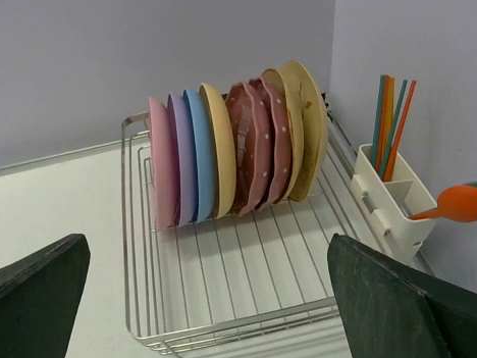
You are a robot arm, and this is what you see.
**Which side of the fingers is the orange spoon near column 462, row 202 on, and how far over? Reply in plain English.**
The horizontal offset in the image from the tool tip to the orange spoon near column 462, row 202 is 238 mm right.

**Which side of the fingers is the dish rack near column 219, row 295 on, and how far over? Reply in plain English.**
The horizontal offset in the image from the tool tip to the dish rack near column 219, row 295 is 18 mm right.

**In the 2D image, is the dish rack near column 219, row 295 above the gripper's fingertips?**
No.

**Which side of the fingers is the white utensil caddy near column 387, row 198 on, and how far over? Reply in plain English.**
The horizontal offset in the image from the tool tip to the white utensil caddy near column 387, row 198 is 200 mm right.

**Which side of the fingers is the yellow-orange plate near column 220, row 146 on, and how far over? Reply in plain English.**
The horizontal offset in the image from the tool tip to the yellow-orange plate near column 220, row 146 is 17 mm right.

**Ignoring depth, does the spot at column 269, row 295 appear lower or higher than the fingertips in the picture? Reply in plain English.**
In the picture, the spot at column 269, row 295 appears lower than the fingertips.

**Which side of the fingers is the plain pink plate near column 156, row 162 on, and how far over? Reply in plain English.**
The horizontal offset in the image from the tool tip to the plain pink plate near column 156, row 162 is 63 mm left.

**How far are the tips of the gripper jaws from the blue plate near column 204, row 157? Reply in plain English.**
Right now, the blue plate near column 204, row 157 is 354 mm from the gripper tips.

